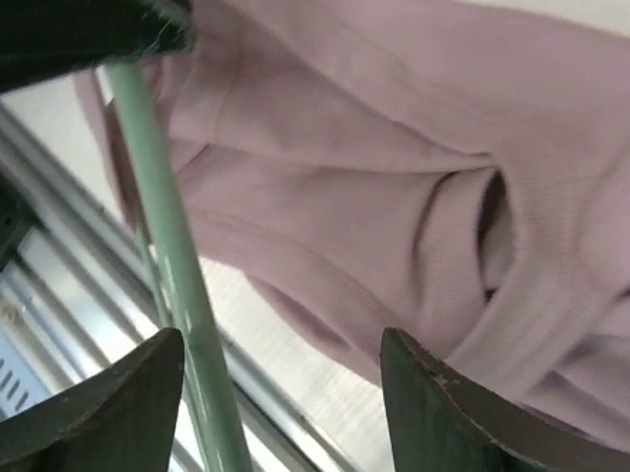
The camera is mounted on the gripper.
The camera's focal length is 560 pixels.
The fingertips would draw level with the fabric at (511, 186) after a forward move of 2.8 in.
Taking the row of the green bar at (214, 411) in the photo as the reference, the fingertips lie above it.
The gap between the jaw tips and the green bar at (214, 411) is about 1.1 in.
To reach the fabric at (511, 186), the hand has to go right.
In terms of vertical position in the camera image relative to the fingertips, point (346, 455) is further down.
